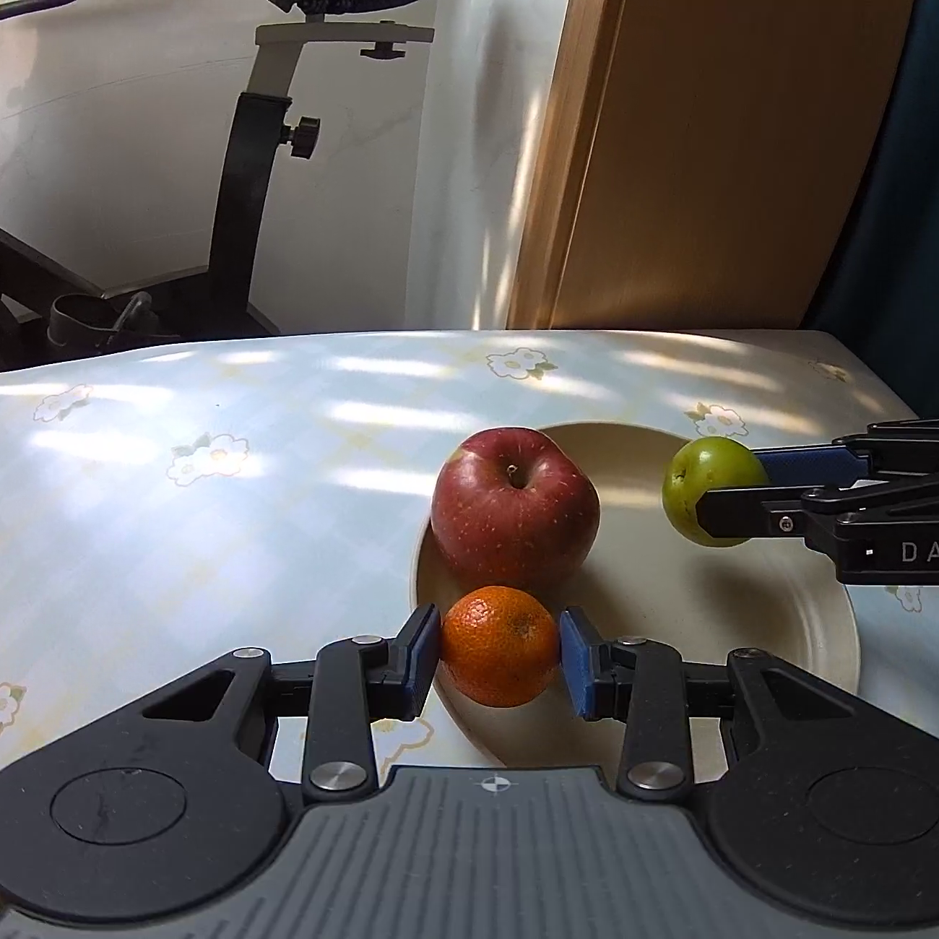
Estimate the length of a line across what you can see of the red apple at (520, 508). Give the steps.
Actual size ≈ 6.0 cm
Endpoints: (432, 504), (600, 512)
Size in pixels = √((600 - 432)² + (512 - 504)²) = 168 px
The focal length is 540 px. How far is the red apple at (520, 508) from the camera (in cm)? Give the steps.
Depth = focal length · actual size / size in pixels = 540 · 6.0 / 168 = 19.3 cm
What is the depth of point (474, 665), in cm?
13.1
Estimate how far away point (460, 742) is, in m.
0.18
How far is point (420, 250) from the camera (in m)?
0.86
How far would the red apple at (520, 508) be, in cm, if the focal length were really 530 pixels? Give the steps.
Depth = focal length · actual size / size in pixels = 530 · 6.0 / 168 = 18.9 cm
